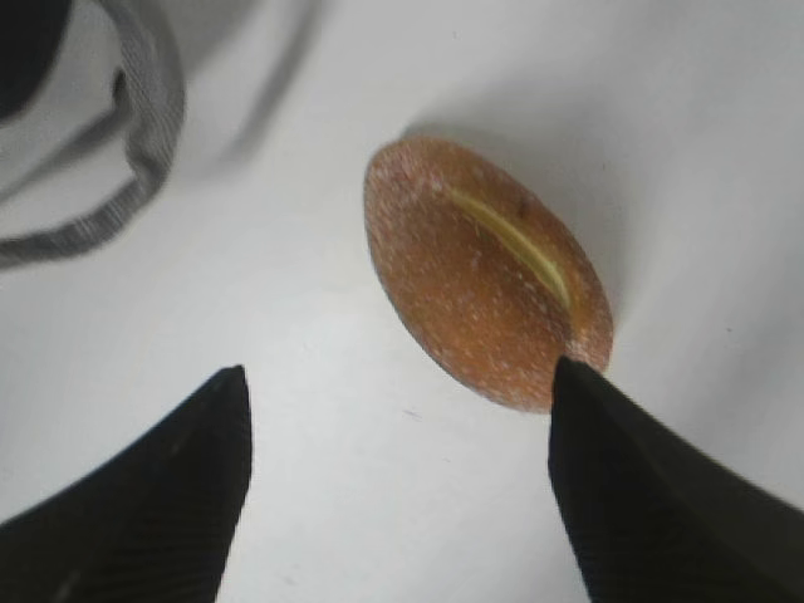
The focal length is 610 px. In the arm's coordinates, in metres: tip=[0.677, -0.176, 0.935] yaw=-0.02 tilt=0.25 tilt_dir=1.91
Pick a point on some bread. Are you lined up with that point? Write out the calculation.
Bread: at (489, 270)
Where the gripper would land: (417, 307)
Error right in the image ≈ 0.023 m
Error up in the image ≈ 0.014 m
Image right, in the arm's axes = (cos(yaw), sin(yaw)) = (cos(-0.02), sin(-0.02)) = (1.000, -0.020)
Image up, in the arm's axes = (-sin(yaw), cos(yaw)) = (0.020, 1.000)
Move = error right × image right + error up × image up = 0.023 × (1.000, -0.020) + 0.014 × (0.020, 1.000) = (0.023, 0.014) m
Goal = tip + move = (0.677, -0.176) + (0.023, 0.014) = (0.700, -0.162) m
Length of the move = √(0.023² + 0.014²) = 0.027 m
Lined up (within 0.02 m)? 0.027 ≥ 0.02, so no
